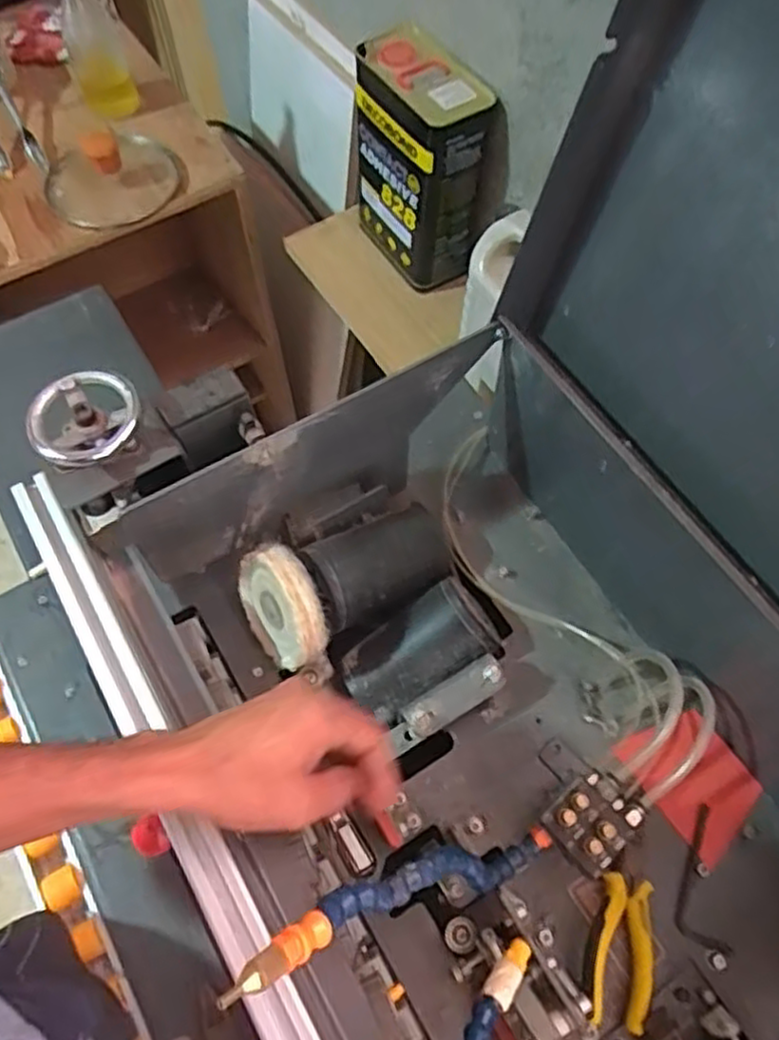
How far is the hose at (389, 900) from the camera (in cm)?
42.0
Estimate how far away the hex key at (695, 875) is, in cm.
56.1
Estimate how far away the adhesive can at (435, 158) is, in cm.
88.5
